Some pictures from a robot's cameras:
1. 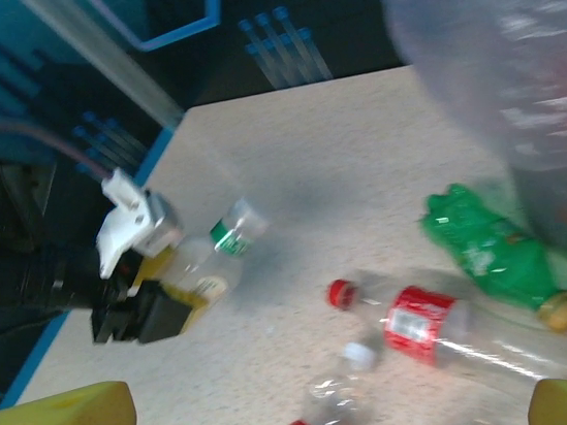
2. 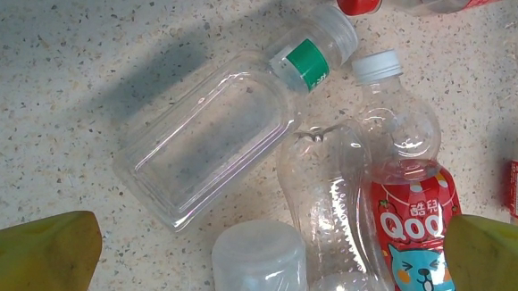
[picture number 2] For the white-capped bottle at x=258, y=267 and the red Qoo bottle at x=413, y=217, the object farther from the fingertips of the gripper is the red Qoo bottle.
